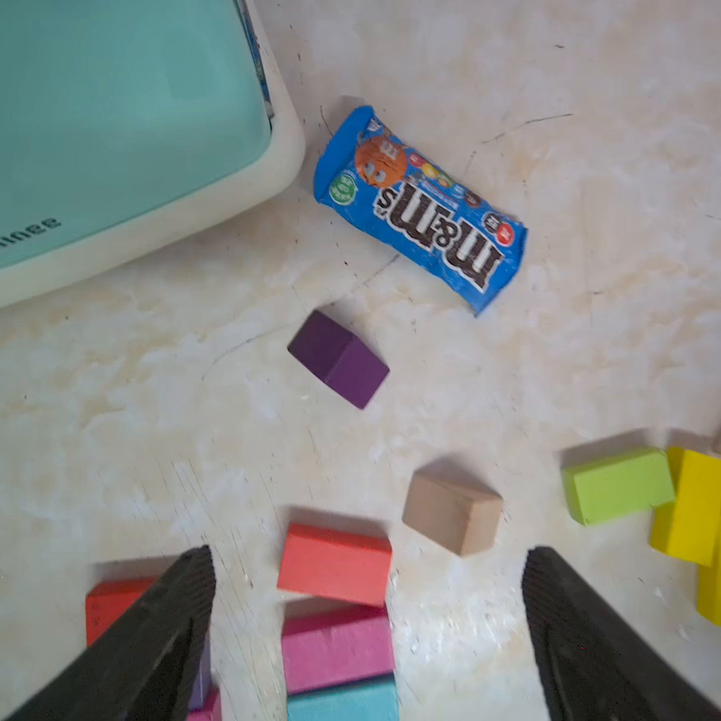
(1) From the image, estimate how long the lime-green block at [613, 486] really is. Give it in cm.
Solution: 6.4 cm
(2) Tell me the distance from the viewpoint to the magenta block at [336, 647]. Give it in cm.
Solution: 22.1 cm
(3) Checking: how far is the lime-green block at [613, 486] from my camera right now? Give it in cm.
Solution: 24.0 cm
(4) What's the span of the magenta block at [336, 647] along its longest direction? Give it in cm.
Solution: 5.9 cm
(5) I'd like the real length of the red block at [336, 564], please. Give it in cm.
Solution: 6.0 cm
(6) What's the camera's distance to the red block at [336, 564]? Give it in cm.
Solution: 22.4 cm
